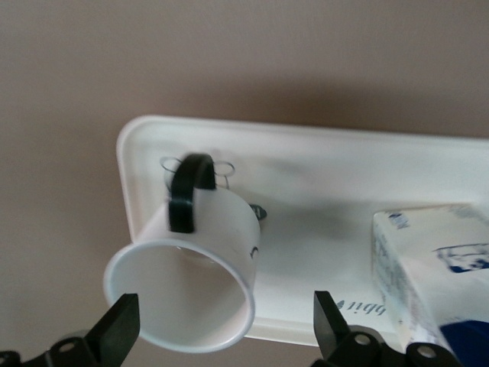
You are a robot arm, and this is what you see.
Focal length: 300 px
Distance from the jaw tips to the cup along the approach axis (centimetres)? Use a full sentence. Moving straight along its axis, the tool tip reaches the level of the cup after 9.4 cm.
In camera terms, does the TCP go up or down to point at the tray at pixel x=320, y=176? Use a full sentence. For pointing at the tray, the required shift in the wrist image is up.
Which way is the tray from the fingertips, left or right, and how far (centimetres)? Use a full sentence. The side-to-side move that centers the gripper on the tray is 6.7 cm to the right.
